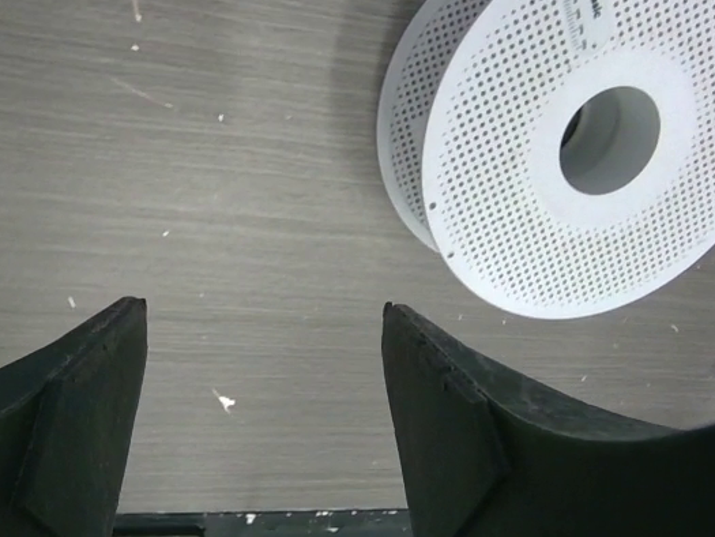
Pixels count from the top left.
How far to the left or right of where the gripper is pointing is the white perforated plastic spool located at (682, 40) (centimeters)? Positive means left. -> -19.3
Estimate how far from the lens the white perforated plastic spool located at (682, 40) is. Use centimeters. -> 27.0
